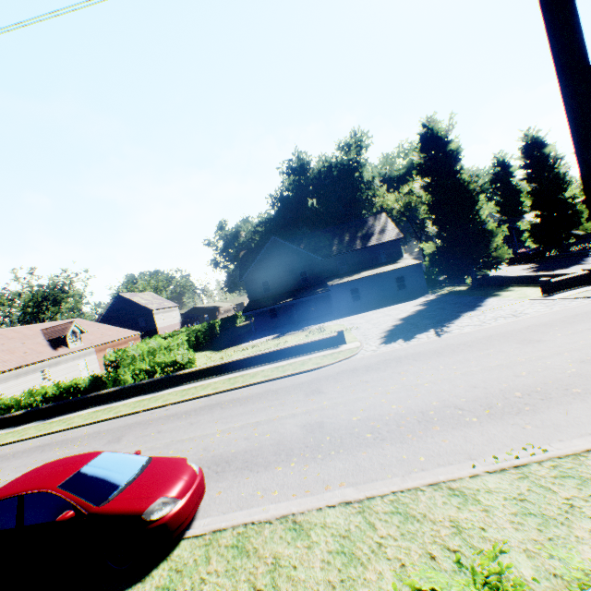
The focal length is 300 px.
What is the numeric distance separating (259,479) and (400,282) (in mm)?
28917

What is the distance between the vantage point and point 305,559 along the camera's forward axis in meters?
4.30

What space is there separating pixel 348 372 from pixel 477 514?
8097 millimetres

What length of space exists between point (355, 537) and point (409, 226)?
272ft

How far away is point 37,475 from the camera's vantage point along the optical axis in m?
5.84

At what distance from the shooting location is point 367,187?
46906mm

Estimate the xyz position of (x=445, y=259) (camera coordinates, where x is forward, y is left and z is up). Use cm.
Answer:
(2706, -1374, 326)

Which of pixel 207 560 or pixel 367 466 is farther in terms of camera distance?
pixel 367 466

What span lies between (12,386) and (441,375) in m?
36.1

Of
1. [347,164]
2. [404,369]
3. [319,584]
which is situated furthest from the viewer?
[347,164]

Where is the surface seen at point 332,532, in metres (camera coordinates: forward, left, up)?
(4.64, -0.59, -3.72)

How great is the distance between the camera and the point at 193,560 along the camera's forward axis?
4777 mm

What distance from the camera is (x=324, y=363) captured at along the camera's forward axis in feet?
47.4

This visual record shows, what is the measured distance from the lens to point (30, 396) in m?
19.2

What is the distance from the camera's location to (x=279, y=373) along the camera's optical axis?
48.3ft

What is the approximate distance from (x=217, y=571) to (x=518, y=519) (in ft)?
14.5

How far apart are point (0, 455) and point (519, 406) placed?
2032cm

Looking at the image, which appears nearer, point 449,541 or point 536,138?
point 449,541

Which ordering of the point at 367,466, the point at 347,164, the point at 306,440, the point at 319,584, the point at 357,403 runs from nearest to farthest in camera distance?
the point at 319,584 → the point at 367,466 → the point at 306,440 → the point at 357,403 → the point at 347,164

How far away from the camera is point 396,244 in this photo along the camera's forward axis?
36.8 metres

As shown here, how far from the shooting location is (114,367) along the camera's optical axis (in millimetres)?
20609

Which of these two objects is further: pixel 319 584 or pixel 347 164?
pixel 347 164

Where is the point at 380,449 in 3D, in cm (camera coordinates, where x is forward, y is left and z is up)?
(663, -192, -345)
